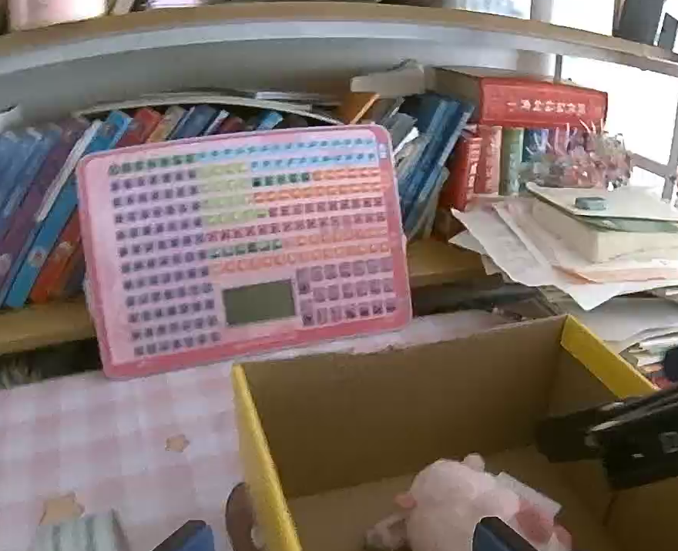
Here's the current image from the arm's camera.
Between the point at (221, 273) and the tape roll at (78, 541), the lens is nearest to the tape roll at (78, 541).
The scene depth at the pink keyboard-like board at (243, 244) is 56 cm.
The point at (549, 362) appears at a camera distance of 40 cm.
The distance from the camera to the point at (88, 415) exceeds that to the point at (401, 396) by 10 cm.
Seen from the camera, the pink plush pig at (459, 498) lies at a depth of 29 cm.
Compared with the point at (39, 542), the point at (276, 191) is farther from the lens by 33 cm.
The range from the camera to the point at (225, 337) is 55 cm.
